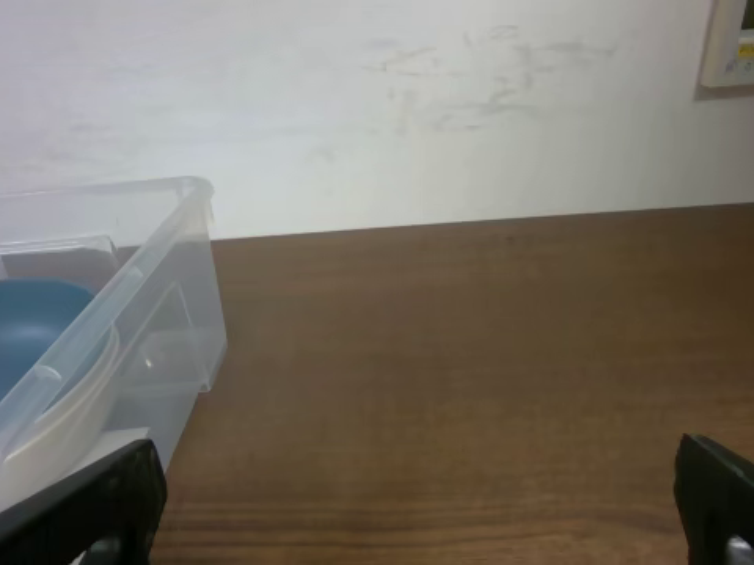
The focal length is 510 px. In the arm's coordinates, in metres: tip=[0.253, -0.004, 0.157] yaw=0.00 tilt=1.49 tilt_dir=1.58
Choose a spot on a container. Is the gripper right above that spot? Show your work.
Container: pixel (113, 237)
Where the gripper would land: below the picture
Gap right in the picture ≈ -0.237 m
Gap up in the picture ≈ 0.296 m
Picture right, in the arm's axes = (cos(yaw), sin(yaw)) = (cos(0.00), sin(0.00)) = (1.000, 0.000)
Picture up, in the arm's axes = (-sin(yaw), cos(yaw)) = (0.000, 1.000)
Move = gap right × picture right + gap up × picture up = -0.237 × (1.000, 0.000) + 0.296 × (0.000, 1.000) = (-0.237, 0.296) m
Goal = tip + move = (0.253, -0.004) + (-0.237, 0.296) = (0.016, 0.292) m
Distance to move = √((-0.237)² + 0.296²) = 0.379 m
Lined up (within 0.02 m)? 0.379 ≥ 0.02, so no
